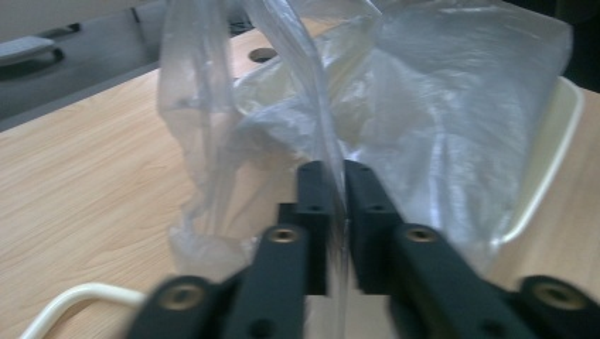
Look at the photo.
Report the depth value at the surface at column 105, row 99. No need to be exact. 40 cm
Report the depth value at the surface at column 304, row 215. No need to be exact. 8 cm
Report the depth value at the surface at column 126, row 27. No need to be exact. 181 cm
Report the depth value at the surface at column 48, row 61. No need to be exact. 155 cm
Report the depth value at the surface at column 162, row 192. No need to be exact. 30 cm
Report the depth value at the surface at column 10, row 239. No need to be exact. 26 cm
